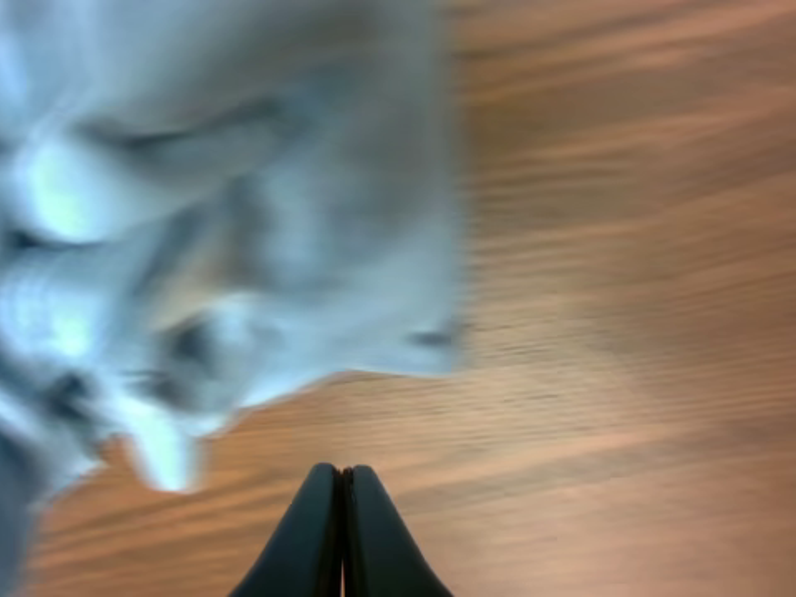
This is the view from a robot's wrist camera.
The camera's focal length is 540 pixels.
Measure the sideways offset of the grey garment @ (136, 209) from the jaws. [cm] Estimate: 5.2 centimeters left.
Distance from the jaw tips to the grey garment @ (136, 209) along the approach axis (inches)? Around 2.4 inches to go.
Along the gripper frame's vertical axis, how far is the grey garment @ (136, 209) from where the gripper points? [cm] Shift 3.4 centimeters up.
